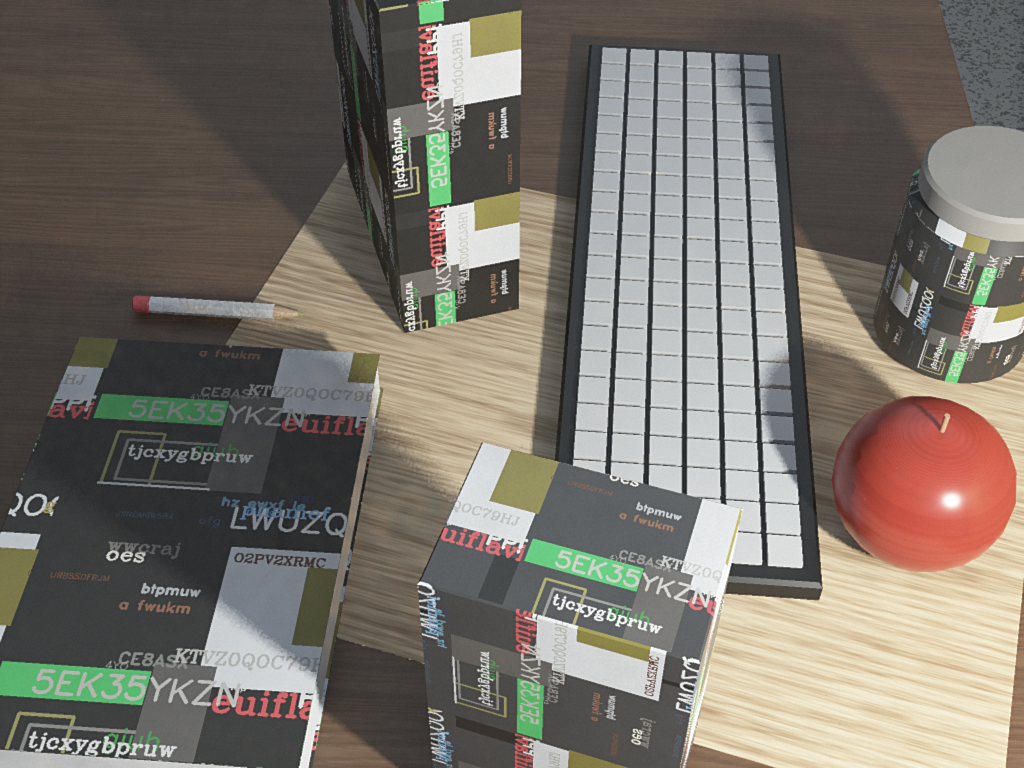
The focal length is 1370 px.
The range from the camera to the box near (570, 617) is 458 mm.
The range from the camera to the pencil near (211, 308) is 774 mm.
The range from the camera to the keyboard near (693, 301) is 765 mm.
